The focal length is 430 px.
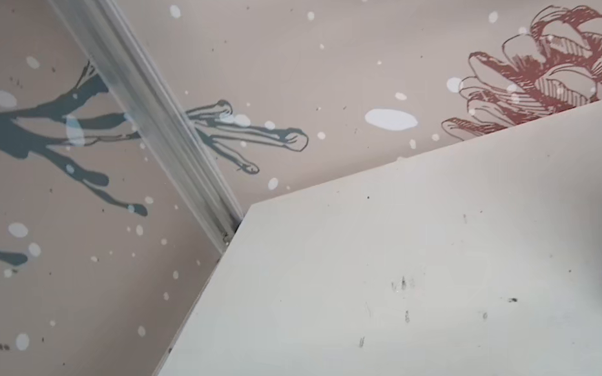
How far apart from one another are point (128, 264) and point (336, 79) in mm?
308

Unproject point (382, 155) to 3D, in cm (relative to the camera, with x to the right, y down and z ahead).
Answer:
(11.2, -4.1, 57.4)

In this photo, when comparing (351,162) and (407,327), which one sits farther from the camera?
(351,162)

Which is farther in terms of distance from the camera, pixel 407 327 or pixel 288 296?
pixel 288 296

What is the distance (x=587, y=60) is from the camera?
0.448m

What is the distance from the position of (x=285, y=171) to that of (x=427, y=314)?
33.6 cm

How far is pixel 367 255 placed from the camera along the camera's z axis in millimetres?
427

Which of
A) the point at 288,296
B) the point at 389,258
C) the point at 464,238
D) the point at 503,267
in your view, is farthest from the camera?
the point at 288,296

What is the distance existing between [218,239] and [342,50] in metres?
0.311

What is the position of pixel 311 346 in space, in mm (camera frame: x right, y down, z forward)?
(12, 122, 367)

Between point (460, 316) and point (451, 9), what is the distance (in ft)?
1.071

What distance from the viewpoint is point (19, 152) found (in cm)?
47.1

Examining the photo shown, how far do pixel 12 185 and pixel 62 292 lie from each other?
9.9 cm

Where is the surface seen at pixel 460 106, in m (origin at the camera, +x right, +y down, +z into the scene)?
(0.201, -0.097, 0.515)

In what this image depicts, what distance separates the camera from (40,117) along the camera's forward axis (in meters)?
0.497

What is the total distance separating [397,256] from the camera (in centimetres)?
40.5

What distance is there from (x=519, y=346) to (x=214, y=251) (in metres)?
0.472

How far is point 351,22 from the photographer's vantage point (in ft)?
1.667

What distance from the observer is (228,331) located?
43.7 cm

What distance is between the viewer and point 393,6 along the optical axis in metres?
0.486

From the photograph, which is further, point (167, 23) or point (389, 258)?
point (167, 23)

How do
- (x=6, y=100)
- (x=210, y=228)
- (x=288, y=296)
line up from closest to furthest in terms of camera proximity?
(x=288, y=296) < (x=6, y=100) < (x=210, y=228)

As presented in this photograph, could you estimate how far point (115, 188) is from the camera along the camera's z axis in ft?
1.805
